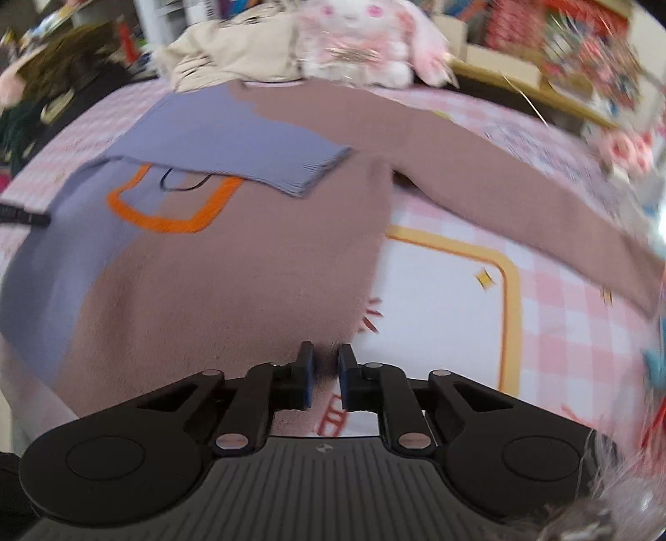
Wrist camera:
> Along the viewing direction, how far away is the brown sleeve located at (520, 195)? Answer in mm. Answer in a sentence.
It's roughly 230 millimetres from the lens.
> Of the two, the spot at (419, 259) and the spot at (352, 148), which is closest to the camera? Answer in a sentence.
It's the spot at (419, 259).
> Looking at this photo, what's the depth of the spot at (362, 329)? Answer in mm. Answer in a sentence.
The depth is 176 millimetres.
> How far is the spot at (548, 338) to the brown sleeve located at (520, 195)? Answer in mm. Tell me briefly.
About 134 millimetres apart.
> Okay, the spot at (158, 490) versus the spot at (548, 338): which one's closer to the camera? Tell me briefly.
The spot at (158, 490), it seems.
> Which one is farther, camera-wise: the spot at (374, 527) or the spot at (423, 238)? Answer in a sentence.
The spot at (423, 238) is further.
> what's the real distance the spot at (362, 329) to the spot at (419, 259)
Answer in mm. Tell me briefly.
67 millimetres
